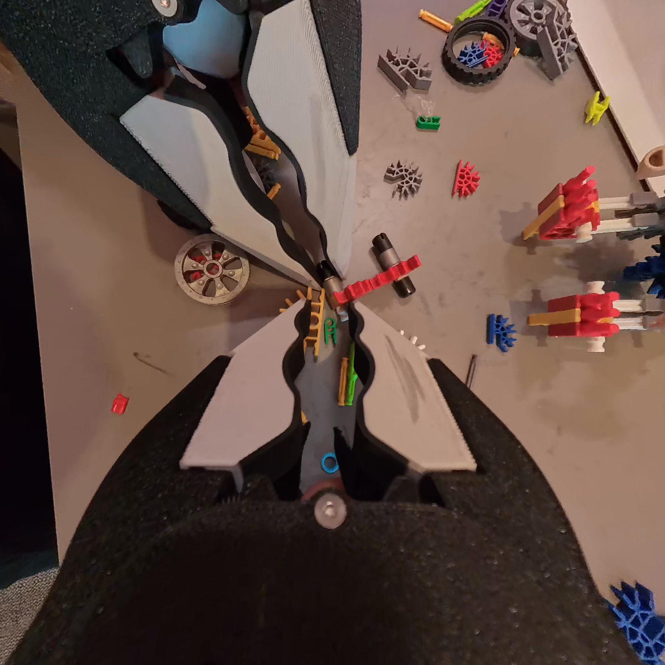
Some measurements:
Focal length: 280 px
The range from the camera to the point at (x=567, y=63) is 18 cm.
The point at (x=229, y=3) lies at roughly 7 cm from the camera.
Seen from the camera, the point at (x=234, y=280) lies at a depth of 16 cm.
